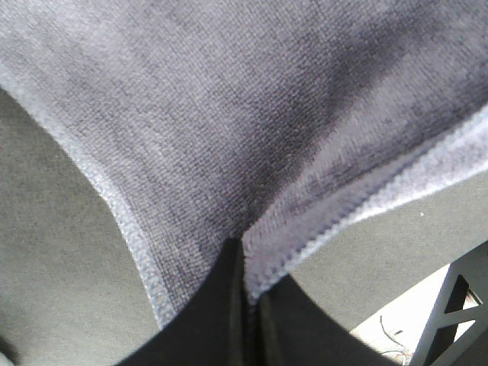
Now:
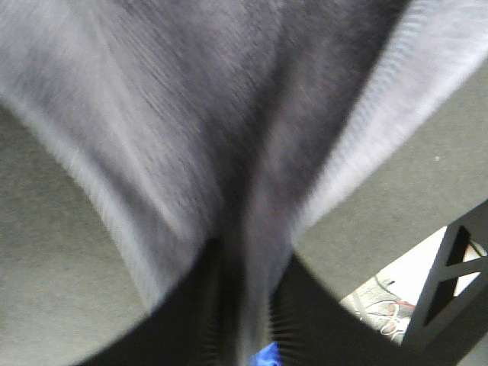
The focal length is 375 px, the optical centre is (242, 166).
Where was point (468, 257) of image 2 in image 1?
[467, 305]
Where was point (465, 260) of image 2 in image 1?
[464, 308]
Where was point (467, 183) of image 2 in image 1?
[449, 236]
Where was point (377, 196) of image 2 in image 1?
[372, 244]
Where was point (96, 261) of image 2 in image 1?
[132, 289]
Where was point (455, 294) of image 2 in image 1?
[454, 341]
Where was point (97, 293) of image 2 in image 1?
[129, 318]
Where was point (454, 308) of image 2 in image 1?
[450, 354]
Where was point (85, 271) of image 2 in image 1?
[122, 297]
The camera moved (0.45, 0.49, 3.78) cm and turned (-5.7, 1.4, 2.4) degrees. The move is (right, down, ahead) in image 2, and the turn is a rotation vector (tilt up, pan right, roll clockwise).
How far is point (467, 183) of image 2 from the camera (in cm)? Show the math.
Same point in image 1: (449, 236)
Lens distortion: small
Corrected for the turn = (449, 236) rotated by (5.7, -1.4, -2.4) degrees = (437, 189)
Parallax in x = 437 − 467 = -30 px
Pixels from centre = 437 − 242 = 195 px
Depth = (focal length × move right − pixels from centre × move ahead) ÷ parallax = (375 × 0.45 − 195 × 3.78) ÷ (-30) = (168.75 − 737.1) ÷ (-30) = -568.35 ÷ (-30) = 18.9 cm
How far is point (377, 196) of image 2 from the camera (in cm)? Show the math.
Same point in image 1: (372, 244)
Lens distortion: small
Corrected for the turn = (372, 244) rotated by (5.7, -1.4, -2.4) degrees = (362, 200)
Parallax in x = 362 − 377 = -15 px
Pixels from centre = 362 − 242 = 120 px
Depth = (focal length × move right − pixels from centre × move ahead) ÷ parallax = (375 × 0.45 − 120 × 3.78) ÷ (-15) = (168.75 − 453.6) ÷ (-15) = -284.85 ÷ (-15) = 19.0 cm
